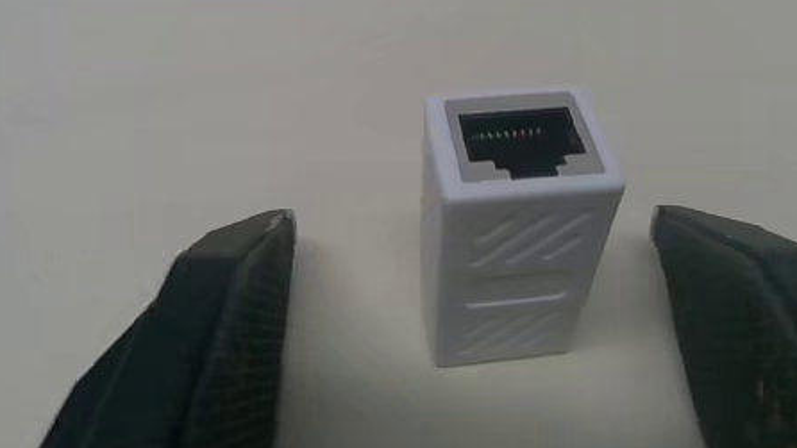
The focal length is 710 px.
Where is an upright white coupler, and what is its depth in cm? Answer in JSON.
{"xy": [522, 222], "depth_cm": 8.1}
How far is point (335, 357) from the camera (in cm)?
9.5
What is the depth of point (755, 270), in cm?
7.5
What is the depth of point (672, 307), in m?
0.098
